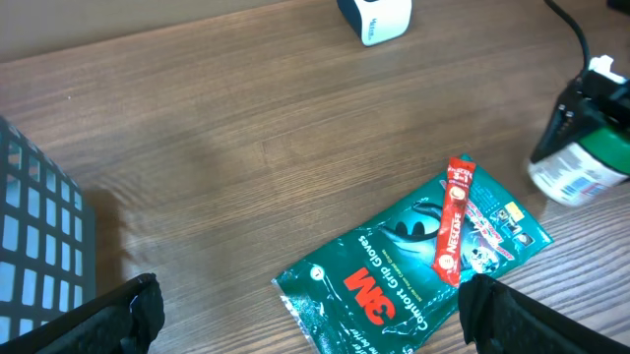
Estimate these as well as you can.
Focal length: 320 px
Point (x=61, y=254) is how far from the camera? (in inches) About 11.3in
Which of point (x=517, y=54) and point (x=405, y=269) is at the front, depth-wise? Point (x=405, y=269)
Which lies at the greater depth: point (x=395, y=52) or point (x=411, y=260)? Point (x=395, y=52)
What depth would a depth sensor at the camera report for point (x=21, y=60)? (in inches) About 20.0in
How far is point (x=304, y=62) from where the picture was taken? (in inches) About 19.8in
